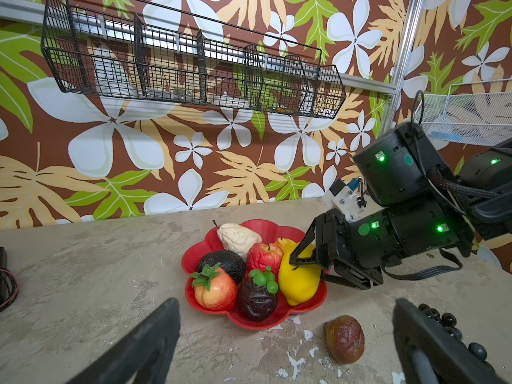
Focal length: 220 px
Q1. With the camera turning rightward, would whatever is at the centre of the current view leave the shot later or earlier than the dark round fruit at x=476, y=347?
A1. Earlier

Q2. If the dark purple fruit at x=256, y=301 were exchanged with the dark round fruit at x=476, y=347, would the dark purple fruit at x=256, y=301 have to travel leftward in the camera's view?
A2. No

